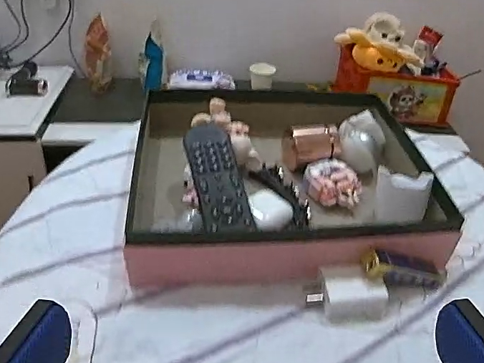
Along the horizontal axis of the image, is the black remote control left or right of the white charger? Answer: left
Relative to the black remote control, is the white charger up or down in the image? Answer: down
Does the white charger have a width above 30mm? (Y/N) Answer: Y
